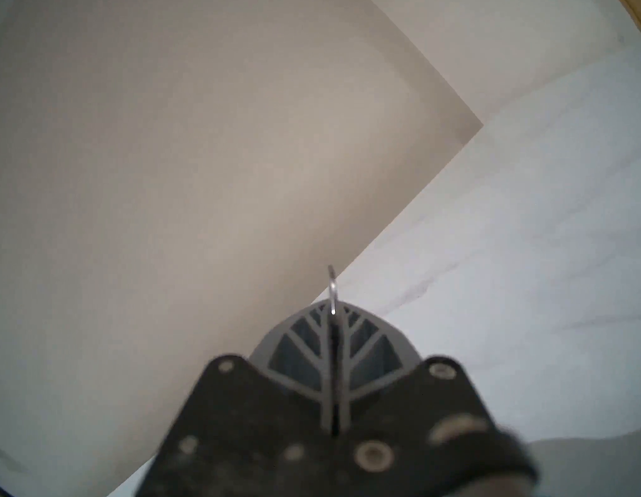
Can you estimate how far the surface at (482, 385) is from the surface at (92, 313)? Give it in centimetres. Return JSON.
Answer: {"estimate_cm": 97.7}
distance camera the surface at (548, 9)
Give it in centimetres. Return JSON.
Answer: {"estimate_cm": 48.8}
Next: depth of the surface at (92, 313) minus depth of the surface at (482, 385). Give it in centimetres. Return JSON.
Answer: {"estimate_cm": 60.0}
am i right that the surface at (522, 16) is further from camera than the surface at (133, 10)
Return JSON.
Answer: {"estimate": false}
